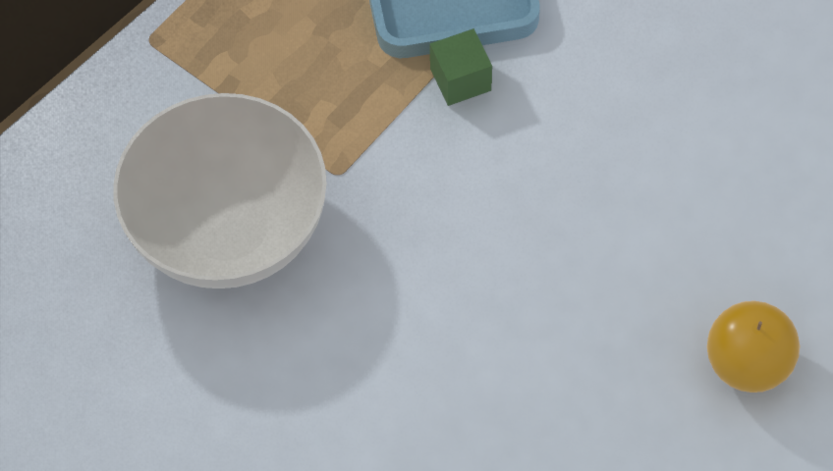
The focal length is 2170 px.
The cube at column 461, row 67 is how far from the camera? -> 1.71 m
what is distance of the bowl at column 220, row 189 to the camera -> 1.70 m
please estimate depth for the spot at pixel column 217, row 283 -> 1.60 m
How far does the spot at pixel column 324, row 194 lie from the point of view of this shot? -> 1.62 m
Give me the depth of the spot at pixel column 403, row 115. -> 1.73 m
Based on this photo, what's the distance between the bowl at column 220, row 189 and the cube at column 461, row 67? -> 0.21 m
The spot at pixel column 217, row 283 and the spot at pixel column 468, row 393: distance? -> 0.20 m
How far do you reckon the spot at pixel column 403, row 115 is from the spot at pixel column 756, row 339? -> 0.35 m
